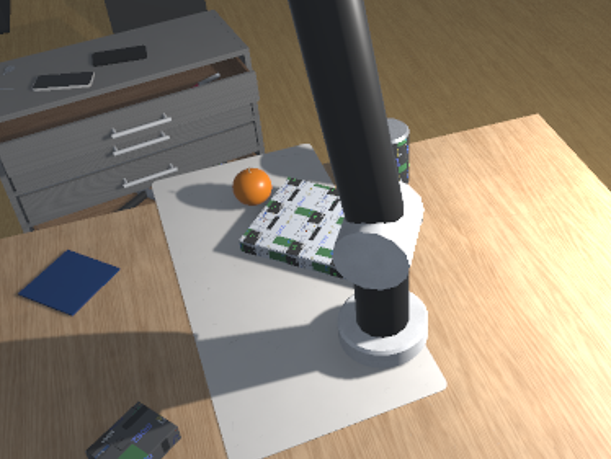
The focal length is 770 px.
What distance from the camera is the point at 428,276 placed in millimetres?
1168

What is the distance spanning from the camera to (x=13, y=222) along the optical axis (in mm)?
2565

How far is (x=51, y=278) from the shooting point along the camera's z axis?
124.2 centimetres

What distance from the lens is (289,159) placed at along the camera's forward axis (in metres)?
1.418

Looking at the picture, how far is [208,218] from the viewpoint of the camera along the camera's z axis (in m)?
1.317

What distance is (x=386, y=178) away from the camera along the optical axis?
0.877 metres

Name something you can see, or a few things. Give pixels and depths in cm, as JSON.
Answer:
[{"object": "tile", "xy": [69, 283], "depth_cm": 123.0}, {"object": "box", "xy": [133, 445], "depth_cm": 97.9}]

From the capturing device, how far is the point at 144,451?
970 mm

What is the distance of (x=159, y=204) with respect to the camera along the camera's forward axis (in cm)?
135.4
